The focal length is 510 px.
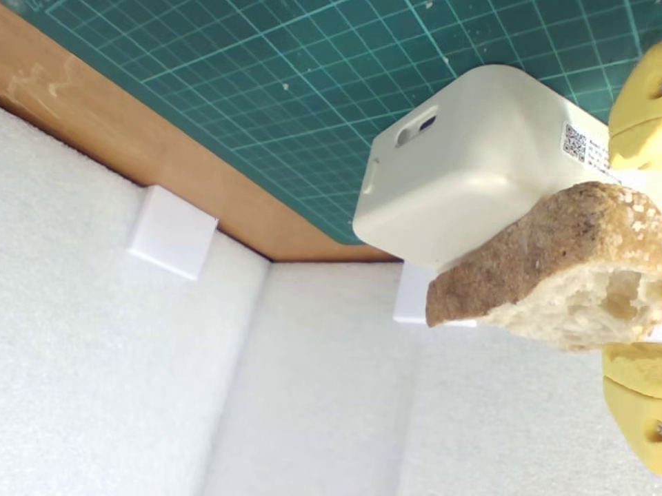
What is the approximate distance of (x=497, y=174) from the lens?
21.4 cm

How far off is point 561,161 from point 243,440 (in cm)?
41.0

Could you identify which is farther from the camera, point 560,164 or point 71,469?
point 71,469

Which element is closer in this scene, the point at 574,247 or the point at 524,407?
the point at 574,247

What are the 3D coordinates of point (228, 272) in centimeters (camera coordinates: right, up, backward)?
(-11.0, -2.6, -54.8)

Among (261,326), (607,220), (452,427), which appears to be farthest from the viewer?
(261,326)

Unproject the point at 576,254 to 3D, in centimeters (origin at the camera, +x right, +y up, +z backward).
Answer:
(8.8, -0.2, -18.6)

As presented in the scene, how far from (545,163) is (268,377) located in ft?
1.242

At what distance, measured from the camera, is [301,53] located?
0.839ft

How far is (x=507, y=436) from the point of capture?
1.194ft

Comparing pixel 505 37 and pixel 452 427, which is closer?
pixel 505 37

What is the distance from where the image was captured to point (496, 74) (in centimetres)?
22.7

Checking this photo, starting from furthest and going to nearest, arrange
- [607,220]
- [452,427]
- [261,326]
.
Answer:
[261,326] > [452,427] > [607,220]

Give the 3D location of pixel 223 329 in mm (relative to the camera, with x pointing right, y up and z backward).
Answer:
(-114, -87, -541)

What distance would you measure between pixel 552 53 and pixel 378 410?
313 millimetres

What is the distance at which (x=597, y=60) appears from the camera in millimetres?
214

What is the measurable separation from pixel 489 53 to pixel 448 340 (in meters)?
0.252

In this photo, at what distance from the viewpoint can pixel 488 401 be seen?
0.380 meters

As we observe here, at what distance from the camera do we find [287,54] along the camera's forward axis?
258 mm

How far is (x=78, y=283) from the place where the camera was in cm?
43.1

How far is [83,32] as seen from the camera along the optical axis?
11.17 inches

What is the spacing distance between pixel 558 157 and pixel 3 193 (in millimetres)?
383

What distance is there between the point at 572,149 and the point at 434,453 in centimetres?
25.8
